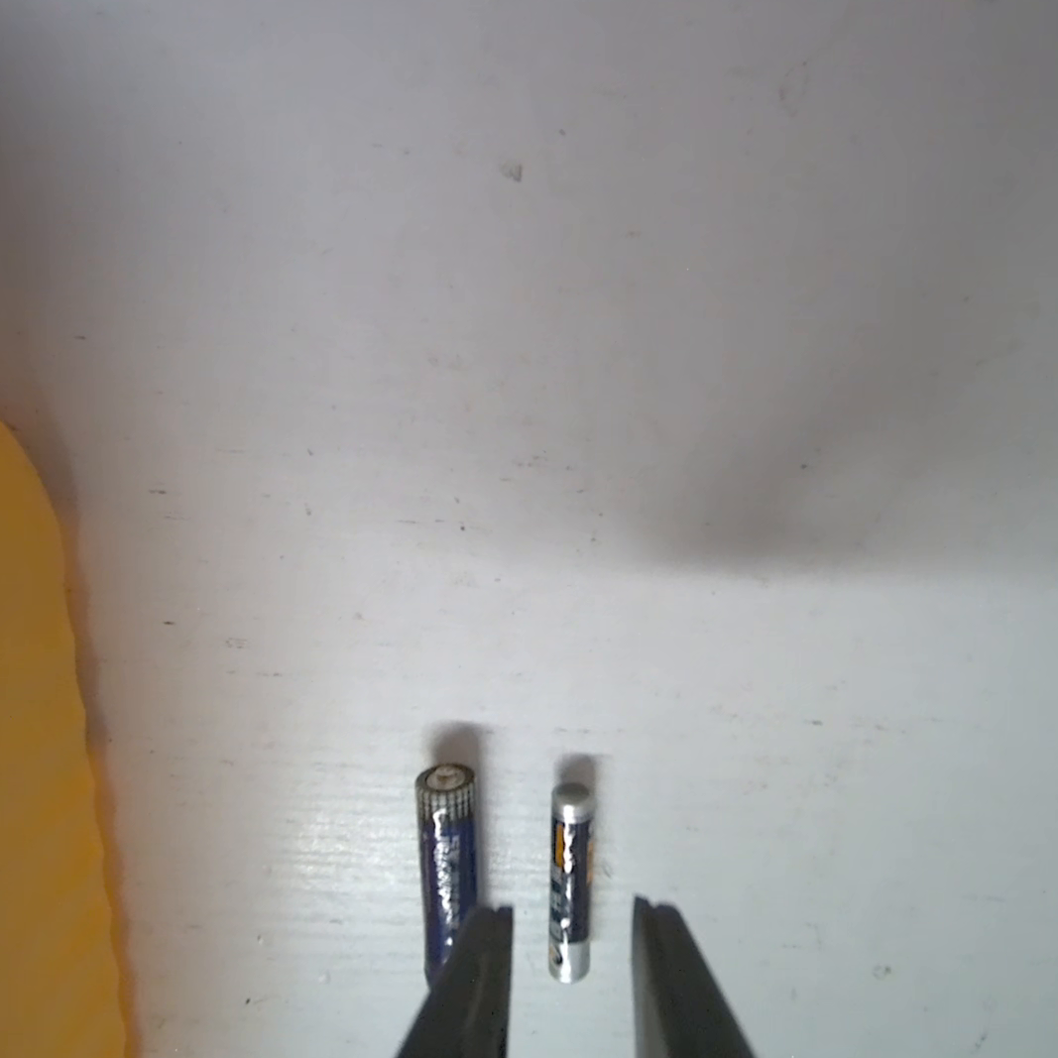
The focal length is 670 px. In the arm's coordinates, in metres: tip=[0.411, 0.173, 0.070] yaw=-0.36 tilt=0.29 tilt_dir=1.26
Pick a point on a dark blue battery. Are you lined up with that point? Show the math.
Dark blue battery: pixel (447, 785)
Where the gripper would land: (568, 757)
Offset right in the picture ~ -0.025 m
Offset up in the picture ~ -0.001 m
Picture right, in the arm's axes = (cos(yaw), sin(yaw)) = (cos(-0.36), sin(-0.36)) = (0.936, -0.352)
Picture up, in the arm's axes = (-sin(yaw), cos(yaw)) = (0.352, 0.936)
Move = offset right * picture right + offset up * picture up = -0.025 * (0.936, -0.352) + (-0.001) * (0.352, 0.936) = (-0.024, 0.008) m
Goal = tip + move = (0.411, 0.173) + (-0.024, 0.008) = (0.387, 0.181) m
Length of the move = sqrt((-0.024)**2 + 0.008**2) = 0.025 m
Lined up (within 0.02 m)? 0.025 >= 0.02, so no
